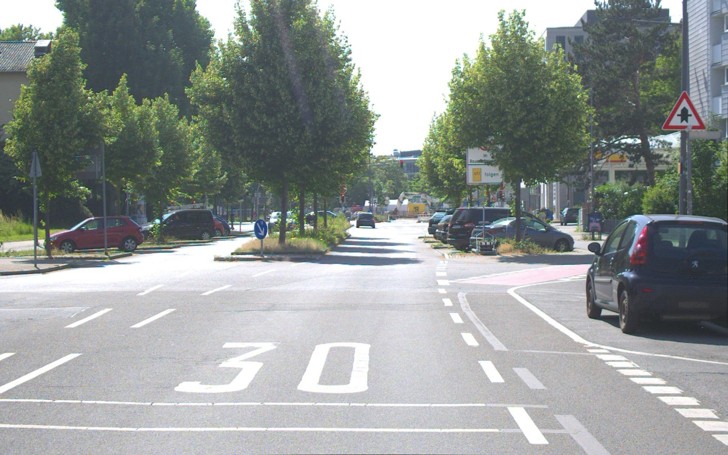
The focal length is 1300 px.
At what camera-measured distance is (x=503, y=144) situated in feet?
142

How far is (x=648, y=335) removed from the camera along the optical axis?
1574cm

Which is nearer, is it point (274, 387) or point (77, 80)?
point (274, 387)

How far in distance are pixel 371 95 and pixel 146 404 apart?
3454 cm

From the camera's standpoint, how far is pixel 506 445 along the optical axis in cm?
849

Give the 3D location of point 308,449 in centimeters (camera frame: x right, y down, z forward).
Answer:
(-34, 144, 828)

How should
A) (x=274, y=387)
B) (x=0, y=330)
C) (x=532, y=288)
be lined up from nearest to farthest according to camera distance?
(x=274, y=387), (x=0, y=330), (x=532, y=288)

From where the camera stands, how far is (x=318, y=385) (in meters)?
11.2

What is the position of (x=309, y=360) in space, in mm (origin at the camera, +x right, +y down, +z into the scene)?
(-523, 1363, 12955)

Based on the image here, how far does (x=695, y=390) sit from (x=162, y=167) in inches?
1823

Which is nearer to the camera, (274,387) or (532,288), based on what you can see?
(274,387)

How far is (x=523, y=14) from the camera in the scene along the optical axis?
142 ft

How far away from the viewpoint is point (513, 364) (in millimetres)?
12690

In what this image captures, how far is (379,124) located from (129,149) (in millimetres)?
15147

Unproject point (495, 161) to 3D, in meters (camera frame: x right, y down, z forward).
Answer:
(4.48, -2.05, 43.45)

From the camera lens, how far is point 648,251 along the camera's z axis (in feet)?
51.5

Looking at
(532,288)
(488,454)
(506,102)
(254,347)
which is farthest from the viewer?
(506,102)

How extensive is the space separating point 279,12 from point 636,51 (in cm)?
3719

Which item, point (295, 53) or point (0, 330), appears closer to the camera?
point (0, 330)

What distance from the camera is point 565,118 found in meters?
42.0

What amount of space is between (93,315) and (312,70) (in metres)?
25.4

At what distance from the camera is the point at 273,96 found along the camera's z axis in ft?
139

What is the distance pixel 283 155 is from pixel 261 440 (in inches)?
1378
